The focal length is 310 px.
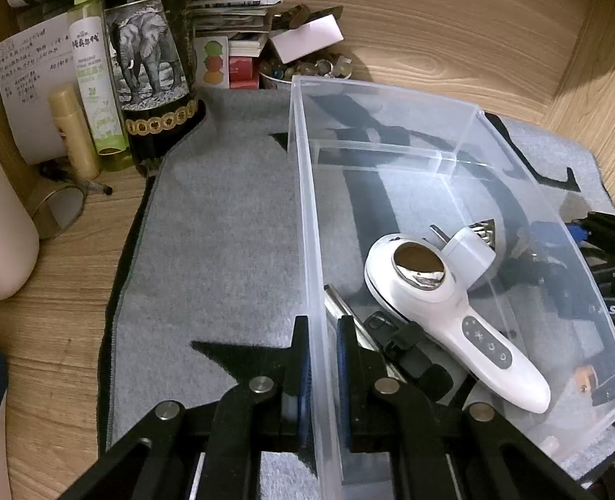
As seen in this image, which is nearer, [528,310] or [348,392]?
[348,392]

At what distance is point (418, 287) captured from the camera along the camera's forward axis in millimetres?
146

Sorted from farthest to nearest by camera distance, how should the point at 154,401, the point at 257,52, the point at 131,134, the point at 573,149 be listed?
the point at 573,149 > the point at 257,52 > the point at 131,134 > the point at 154,401

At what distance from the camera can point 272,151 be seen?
0.257 m

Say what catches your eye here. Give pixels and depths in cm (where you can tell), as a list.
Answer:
- small white plug adapter [470, 246]: 16.4 cm
- elephant label [148, 51]: 15.6 cm
- clear plastic bin [428, 166]
- grey mat [228, 226]: 20.8 cm

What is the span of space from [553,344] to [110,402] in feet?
0.910

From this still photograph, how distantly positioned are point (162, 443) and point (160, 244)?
16.3cm

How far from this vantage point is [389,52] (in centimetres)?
34.5

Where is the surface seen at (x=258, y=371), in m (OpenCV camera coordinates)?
(-0.026, 0.063, 0.150)

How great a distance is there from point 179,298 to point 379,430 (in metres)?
0.144

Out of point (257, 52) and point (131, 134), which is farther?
point (257, 52)

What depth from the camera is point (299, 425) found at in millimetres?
67

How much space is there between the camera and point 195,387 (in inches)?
5.59

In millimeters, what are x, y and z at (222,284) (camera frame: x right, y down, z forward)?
(-52, 21, 181)

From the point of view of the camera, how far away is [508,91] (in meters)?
0.385

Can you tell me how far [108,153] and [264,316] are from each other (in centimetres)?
22.3

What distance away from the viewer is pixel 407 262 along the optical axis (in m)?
0.154

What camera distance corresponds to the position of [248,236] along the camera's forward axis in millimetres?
204
